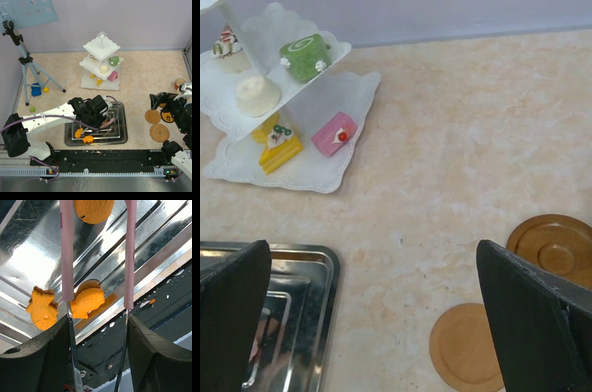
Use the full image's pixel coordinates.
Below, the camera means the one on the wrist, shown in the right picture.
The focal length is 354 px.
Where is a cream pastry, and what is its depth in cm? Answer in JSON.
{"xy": [256, 94], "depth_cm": 43.0}
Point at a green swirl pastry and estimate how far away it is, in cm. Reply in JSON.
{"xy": [304, 55], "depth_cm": 42.2}
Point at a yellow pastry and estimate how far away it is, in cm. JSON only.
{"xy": [279, 147], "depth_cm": 54.3}
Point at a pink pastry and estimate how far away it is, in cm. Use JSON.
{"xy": [333, 135], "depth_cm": 53.0}
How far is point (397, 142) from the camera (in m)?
0.54
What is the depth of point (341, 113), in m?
0.55
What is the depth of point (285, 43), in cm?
49.9
